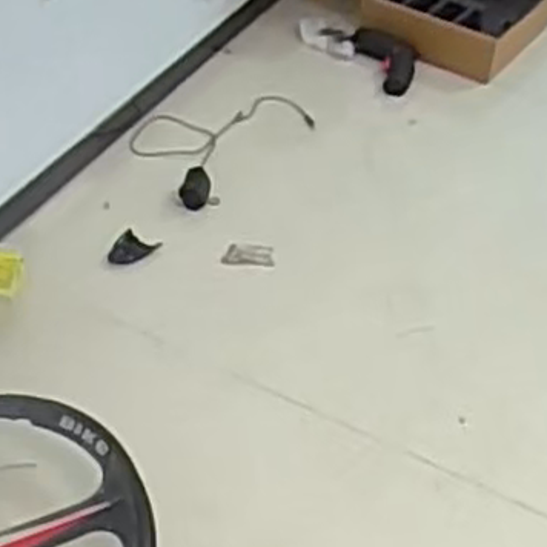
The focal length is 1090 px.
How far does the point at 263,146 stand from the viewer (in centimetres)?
173.3

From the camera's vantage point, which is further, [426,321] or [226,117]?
[226,117]

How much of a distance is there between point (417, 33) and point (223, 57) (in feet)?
1.114

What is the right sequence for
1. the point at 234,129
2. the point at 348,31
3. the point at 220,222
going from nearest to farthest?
1. the point at 220,222
2. the point at 234,129
3. the point at 348,31

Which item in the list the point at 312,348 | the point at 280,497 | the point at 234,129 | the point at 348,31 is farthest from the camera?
the point at 348,31

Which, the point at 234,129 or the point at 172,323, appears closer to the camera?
the point at 172,323

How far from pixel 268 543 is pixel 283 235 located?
0.485m

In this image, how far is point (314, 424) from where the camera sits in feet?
4.347

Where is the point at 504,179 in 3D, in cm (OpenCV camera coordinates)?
(34.8, -14.2, 165.9)

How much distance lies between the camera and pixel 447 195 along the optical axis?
160.8cm

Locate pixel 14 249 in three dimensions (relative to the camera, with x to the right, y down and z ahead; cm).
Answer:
(-34.4, -3.2, 143.5)

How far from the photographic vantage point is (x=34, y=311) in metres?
1.388

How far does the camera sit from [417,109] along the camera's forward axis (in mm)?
1826

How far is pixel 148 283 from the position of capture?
1.466 m

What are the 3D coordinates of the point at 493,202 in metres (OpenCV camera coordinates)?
(0.323, -0.105, 1.613)

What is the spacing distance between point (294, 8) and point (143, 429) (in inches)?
39.03

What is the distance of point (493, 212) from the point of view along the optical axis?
5.225 feet

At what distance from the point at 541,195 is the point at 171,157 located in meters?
0.556

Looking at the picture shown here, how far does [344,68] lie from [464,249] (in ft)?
1.755

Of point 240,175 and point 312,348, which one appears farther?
point 240,175

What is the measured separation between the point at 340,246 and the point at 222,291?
18.1 cm

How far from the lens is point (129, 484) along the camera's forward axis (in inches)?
42.46

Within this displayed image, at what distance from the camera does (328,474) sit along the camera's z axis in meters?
1.283
